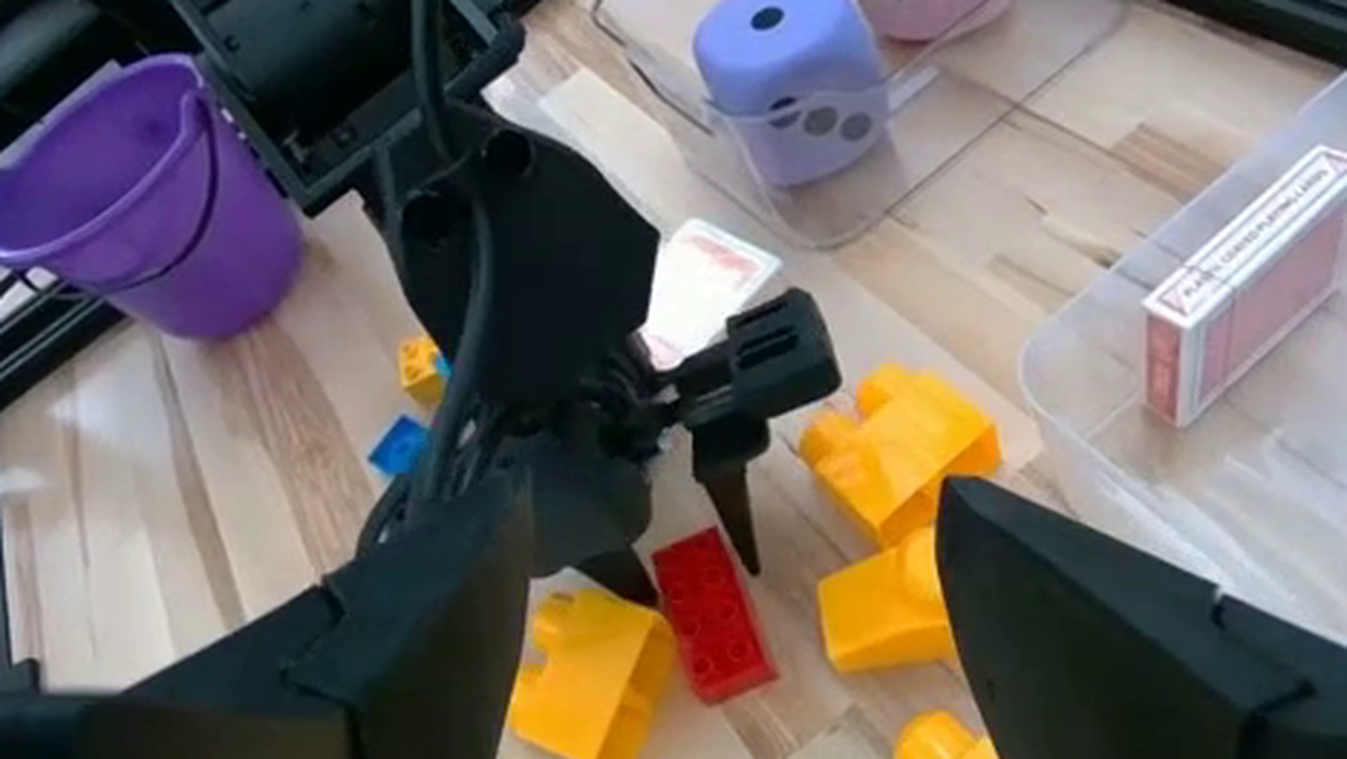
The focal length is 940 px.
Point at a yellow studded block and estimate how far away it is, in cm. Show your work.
Location: (581, 708)
Edge pixels: (558, 752), (620, 600)
Apparent size = sqrt((620 - 558)^2 + (752 - 600)^2) = 164 px
Actual size ≈ 6.2 cm
Depth = focal length * actual size / apparent size = 940 * 6.2 / 164 = 35.5 cm
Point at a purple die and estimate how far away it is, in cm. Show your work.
Location: (785, 56)
Edge pixels: (725, 111), (872, 38)
Apparent size = sqrt((872 - 725)^2 + (111 - 38)^2) = 164 px
Actual size ≈ 7.9 cm
Depth = focal length * actual size / apparent size = 940 * 7.9 / 164 = 45.3 cm
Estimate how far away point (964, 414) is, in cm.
37.0
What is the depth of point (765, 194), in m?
0.508
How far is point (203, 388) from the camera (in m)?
0.614
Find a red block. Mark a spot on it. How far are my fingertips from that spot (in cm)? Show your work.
Where the fingertips would meet: pixel (741, 509), depth ≈ 10.9 cm
Red block: pixel (728, 665), depth ≈ 36.6 cm
Ahead = object depth - fingertip depth = 36.6 - 10.9 = 25.7 cm
Right of the fingertips ≈ 2.0 cm
Down from the fingertips ≈ 10.5 cm
Total distance = sqrt(ahead^2 + right^2 + down^2) = sqrt(25.7^2 + 2.0^2 + 10.5^2) = 27.8 cm
